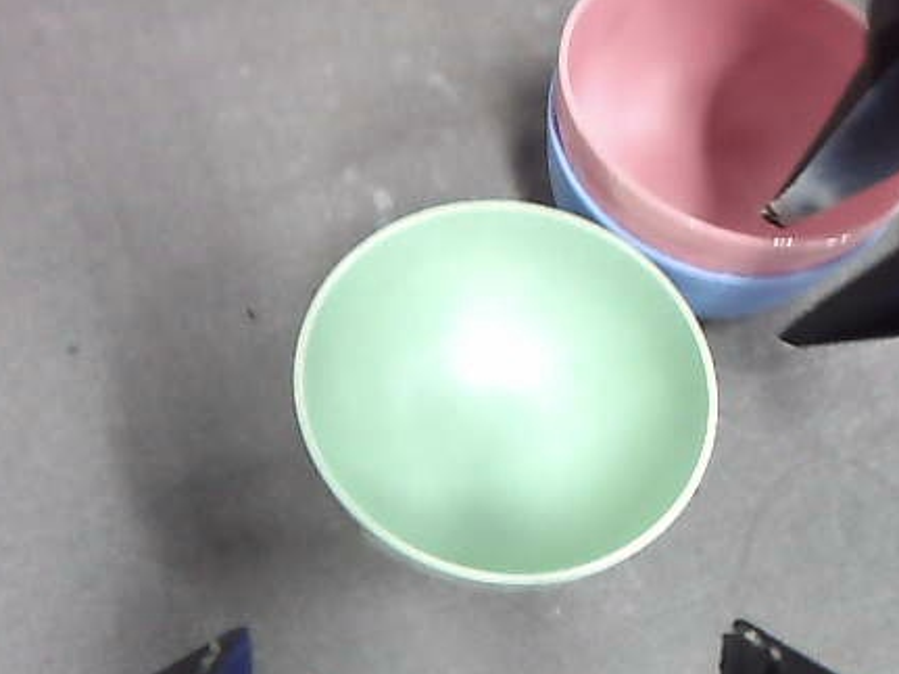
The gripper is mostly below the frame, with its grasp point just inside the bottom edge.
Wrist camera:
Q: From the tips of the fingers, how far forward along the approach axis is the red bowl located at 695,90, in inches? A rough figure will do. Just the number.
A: 14
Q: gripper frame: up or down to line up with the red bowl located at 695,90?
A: up
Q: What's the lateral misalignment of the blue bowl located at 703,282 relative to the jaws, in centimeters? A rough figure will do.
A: 8 right
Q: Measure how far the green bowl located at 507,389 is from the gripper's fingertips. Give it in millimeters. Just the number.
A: 271
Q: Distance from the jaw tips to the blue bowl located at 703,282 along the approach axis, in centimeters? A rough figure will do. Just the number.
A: 25
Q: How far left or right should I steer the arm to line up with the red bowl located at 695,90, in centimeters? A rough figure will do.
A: 9 right
